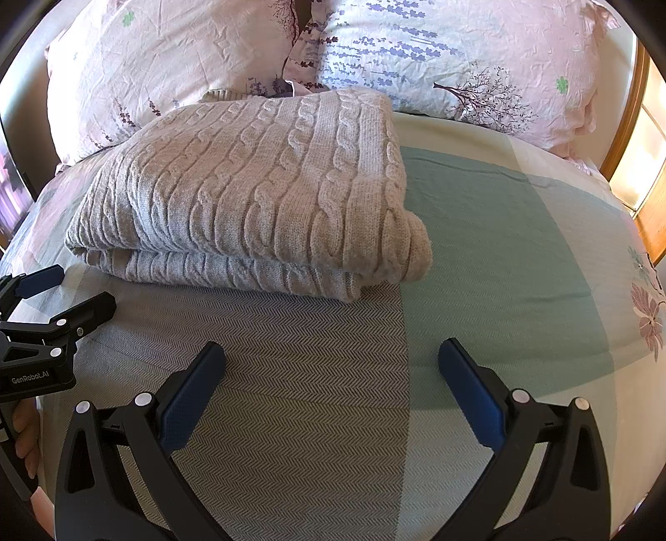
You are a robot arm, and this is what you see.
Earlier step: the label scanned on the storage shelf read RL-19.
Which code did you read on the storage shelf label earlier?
RL-19
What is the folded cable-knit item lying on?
The folded cable-knit item is lying on the bed.
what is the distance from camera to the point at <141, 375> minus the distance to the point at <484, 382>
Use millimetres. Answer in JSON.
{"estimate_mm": 50}
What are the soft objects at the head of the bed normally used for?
Resting your head while sleeping
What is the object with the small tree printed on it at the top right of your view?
It is a pale pink pillow with a printed pattern.
